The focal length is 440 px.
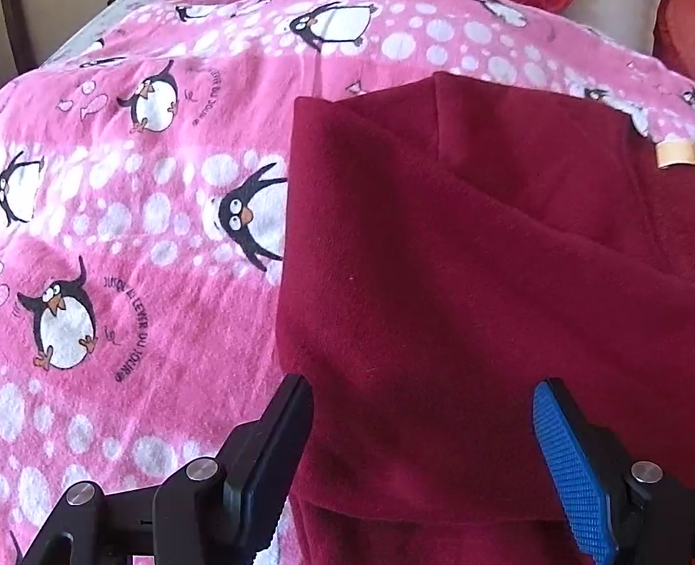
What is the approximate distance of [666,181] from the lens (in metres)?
0.188

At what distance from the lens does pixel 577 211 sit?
17.6 cm

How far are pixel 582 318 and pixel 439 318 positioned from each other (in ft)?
0.197

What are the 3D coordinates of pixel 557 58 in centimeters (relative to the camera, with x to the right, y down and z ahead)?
(13.4, -15.1, 24.2)

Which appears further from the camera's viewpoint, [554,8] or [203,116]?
[554,8]

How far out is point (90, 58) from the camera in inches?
11.65

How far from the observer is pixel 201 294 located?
0.188 m

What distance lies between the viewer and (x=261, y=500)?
7.8 cm

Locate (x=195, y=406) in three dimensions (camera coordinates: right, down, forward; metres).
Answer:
(-0.062, 0.049, 0.165)

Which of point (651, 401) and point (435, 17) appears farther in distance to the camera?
point (435, 17)

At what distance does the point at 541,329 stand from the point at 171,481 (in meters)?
0.138

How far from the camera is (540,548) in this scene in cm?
12.8

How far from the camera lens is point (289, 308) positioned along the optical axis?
0.156 meters

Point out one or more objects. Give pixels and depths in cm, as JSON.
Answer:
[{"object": "tan neck label", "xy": [681, 156], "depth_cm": 18.6}, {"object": "pink penguin blanket", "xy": [69, 242], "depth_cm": 19.4}]

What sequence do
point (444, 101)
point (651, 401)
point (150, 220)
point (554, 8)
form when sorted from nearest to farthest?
point (651, 401) → point (444, 101) → point (150, 220) → point (554, 8)

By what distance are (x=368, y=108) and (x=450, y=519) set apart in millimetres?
165

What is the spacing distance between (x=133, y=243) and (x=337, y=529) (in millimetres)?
154

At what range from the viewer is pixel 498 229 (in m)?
0.165
